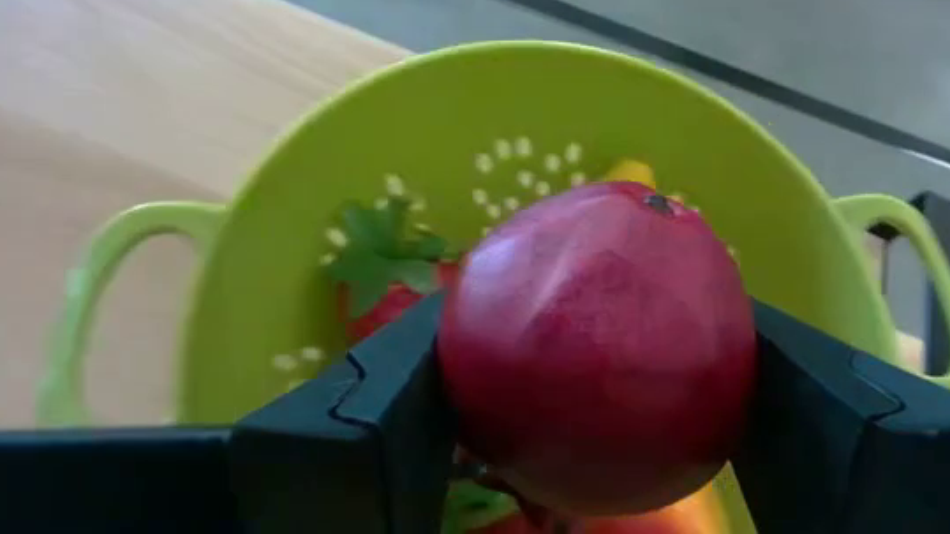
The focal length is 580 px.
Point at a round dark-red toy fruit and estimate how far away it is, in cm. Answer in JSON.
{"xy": [596, 337], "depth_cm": 7.0}
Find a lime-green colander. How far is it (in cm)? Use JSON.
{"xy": [490, 122], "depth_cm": 16.5}
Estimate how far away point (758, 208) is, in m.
0.160
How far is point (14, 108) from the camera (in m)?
0.201
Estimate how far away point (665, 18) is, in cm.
174.4
